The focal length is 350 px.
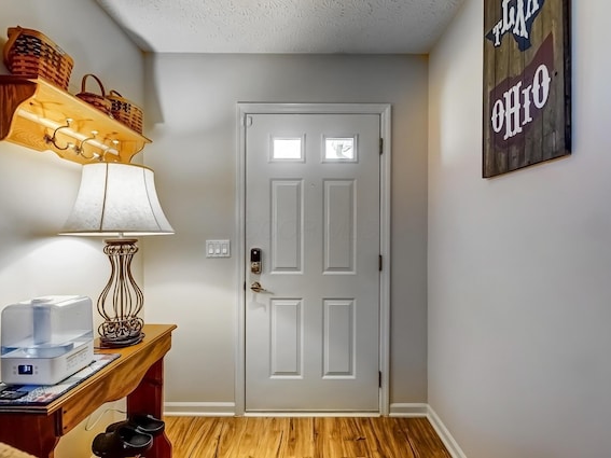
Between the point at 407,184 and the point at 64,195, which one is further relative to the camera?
the point at 407,184

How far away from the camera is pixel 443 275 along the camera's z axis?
81.3 inches

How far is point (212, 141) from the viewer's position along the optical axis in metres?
2.33

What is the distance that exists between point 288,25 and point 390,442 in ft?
8.02

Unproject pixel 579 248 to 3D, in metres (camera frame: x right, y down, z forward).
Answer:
(0.79, 0.06, 1.02)

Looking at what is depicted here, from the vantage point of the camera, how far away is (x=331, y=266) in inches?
91.7

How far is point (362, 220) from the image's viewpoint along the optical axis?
2324 millimetres

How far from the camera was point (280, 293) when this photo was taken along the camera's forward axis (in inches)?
92.0

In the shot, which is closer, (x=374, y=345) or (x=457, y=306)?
(x=457, y=306)

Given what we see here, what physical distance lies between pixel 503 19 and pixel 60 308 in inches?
74.6

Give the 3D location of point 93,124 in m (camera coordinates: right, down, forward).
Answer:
(-0.98, -0.48, 1.65)

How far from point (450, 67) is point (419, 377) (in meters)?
1.91

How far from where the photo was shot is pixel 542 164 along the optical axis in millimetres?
1169

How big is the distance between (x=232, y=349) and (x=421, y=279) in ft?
4.36

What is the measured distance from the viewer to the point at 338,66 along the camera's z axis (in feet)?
7.59

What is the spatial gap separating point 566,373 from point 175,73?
253cm

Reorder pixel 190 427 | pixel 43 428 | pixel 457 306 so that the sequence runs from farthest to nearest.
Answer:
1. pixel 190 427
2. pixel 457 306
3. pixel 43 428

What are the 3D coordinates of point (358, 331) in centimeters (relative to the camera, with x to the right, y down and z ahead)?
(35, 67, 233)

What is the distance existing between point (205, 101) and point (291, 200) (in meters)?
0.86

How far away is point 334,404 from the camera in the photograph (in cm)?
232

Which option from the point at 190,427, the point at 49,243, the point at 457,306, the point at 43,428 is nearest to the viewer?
the point at 43,428

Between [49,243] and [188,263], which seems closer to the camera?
[49,243]

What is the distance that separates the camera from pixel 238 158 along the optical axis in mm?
2317
